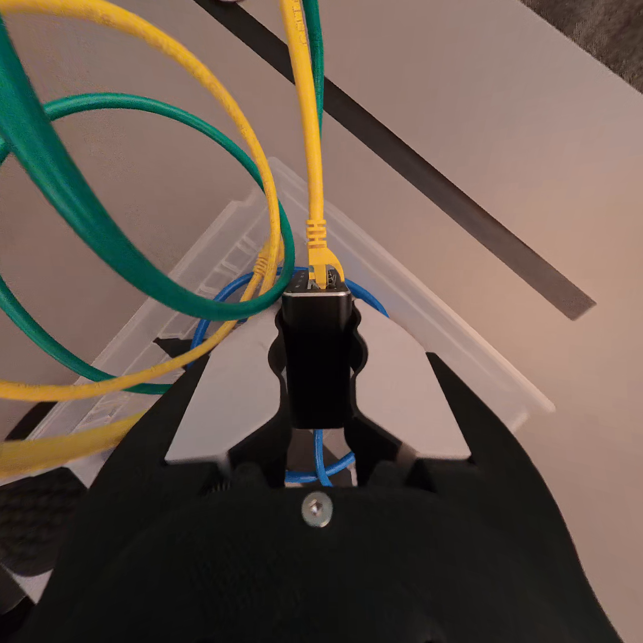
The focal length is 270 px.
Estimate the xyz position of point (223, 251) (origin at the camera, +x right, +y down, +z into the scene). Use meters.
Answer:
(-0.066, -0.047, 0.182)

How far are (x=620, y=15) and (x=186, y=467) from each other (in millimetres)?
1633

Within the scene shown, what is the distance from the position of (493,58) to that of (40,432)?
0.462 meters

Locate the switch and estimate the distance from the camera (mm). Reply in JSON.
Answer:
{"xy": [316, 358], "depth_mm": 116}

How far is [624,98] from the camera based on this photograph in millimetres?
232

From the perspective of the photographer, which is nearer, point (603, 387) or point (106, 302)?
point (603, 387)

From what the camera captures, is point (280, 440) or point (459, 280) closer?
point (280, 440)

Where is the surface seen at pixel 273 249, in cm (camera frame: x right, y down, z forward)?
(-2.4, -3.6, 13.4)

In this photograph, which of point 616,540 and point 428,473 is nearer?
point 428,473

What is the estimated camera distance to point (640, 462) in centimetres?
23.3

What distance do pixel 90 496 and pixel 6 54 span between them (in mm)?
76

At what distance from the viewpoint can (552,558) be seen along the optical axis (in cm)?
4.7

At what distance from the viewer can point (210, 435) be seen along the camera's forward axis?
0.222 ft

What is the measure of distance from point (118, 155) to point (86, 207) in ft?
1.069

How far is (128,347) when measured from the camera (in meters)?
0.175

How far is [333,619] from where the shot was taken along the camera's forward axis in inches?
1.52

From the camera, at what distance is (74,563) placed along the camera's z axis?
0.153ft

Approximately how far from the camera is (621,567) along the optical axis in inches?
9.21
